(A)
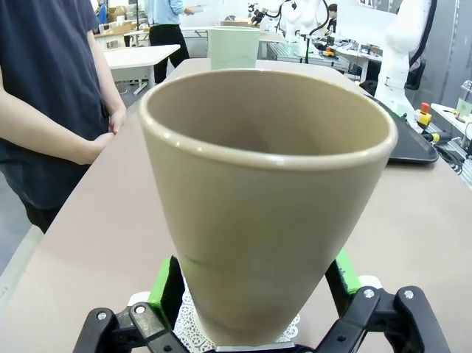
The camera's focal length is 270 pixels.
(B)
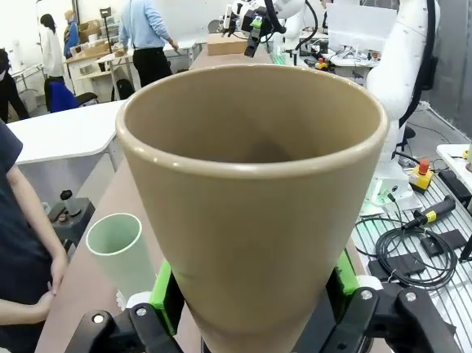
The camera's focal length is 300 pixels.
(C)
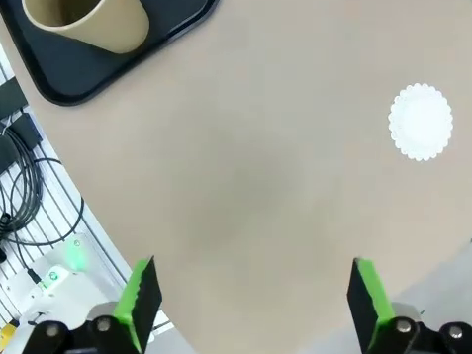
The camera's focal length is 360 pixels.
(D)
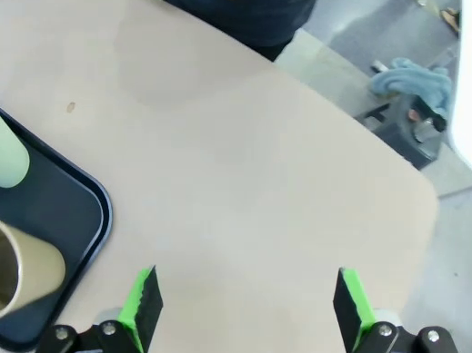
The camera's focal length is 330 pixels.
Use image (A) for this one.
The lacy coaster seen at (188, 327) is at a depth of 171 mm.
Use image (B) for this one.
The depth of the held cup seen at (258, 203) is 61 mm.
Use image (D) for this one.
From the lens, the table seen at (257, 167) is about 447 mm away.
